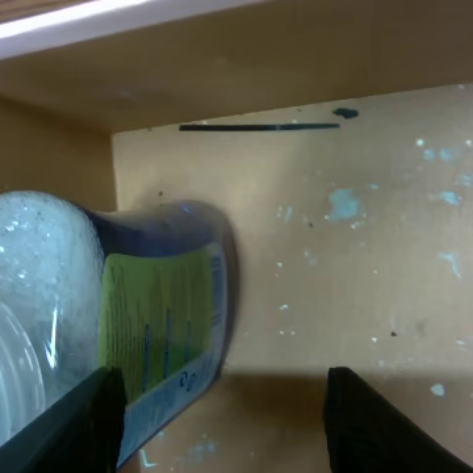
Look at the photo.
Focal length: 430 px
> From the jaws, how far left or right is the container near (455, 293)? (Unit: millimetres) Roughly is fine. Count right as positive.
+92
> Project the fingertip-to-container near (455, 293) vector onto the approach axis: how long is it? (Unit: millimetres) Roughly is fine.
69
